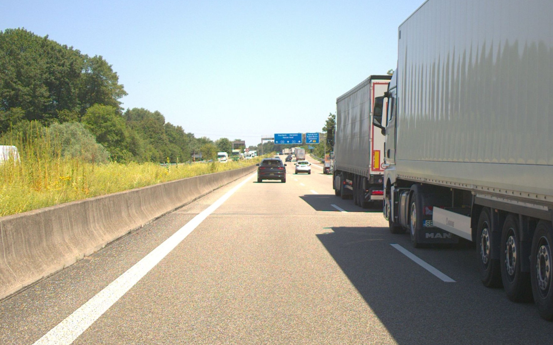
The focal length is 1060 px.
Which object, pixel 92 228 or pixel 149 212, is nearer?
pixel 92 228

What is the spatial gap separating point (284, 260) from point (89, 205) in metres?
3.43

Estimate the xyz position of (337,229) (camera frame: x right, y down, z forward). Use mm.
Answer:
(1322, 1229, 22803)

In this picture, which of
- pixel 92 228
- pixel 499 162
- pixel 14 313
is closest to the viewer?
pixel 14 313

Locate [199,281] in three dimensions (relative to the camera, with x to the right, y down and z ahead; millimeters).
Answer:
(-947, 1345, 13136)

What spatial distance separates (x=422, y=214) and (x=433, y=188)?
94cm

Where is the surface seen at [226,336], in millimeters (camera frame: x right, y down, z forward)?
(-428, 1405, 9124)

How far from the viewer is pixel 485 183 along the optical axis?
41.7 feet

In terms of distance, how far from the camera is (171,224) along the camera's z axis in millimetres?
24783

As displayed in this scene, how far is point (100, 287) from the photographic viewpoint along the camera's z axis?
12603 millimetres

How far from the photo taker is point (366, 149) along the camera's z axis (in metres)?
35.1

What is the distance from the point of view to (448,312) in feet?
35.0

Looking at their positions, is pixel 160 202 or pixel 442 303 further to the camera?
pixel 160 202

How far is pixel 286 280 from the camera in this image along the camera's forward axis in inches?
523

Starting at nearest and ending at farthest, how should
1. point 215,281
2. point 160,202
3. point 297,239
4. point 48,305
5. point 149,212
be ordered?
point 48,305
point 215,281
point 297,239
point 149,212
point 160,202

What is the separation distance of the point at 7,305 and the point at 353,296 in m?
3.73

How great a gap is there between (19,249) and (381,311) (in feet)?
14.4

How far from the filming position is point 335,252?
1734cm

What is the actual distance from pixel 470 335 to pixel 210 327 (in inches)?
91.1

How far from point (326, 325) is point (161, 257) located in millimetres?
6868

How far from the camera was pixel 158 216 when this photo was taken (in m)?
25.2

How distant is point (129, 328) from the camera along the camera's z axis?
9628mm

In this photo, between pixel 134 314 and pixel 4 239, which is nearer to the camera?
pixel 134 314
